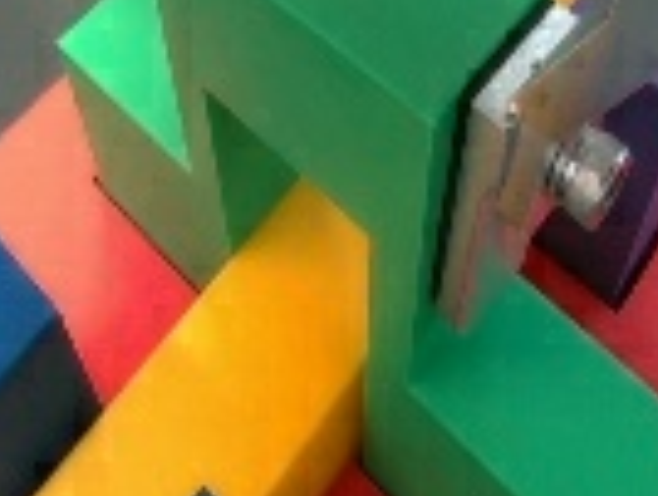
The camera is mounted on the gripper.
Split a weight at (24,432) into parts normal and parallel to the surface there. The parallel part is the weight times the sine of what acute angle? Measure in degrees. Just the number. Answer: 86
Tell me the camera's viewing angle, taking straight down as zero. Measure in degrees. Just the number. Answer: 36
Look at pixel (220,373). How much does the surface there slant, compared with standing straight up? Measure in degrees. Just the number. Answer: 88
